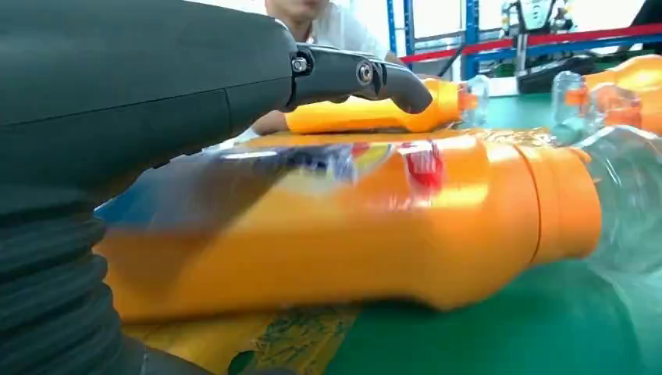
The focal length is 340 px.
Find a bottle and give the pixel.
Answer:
(350,226)

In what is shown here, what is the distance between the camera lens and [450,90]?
0.43m
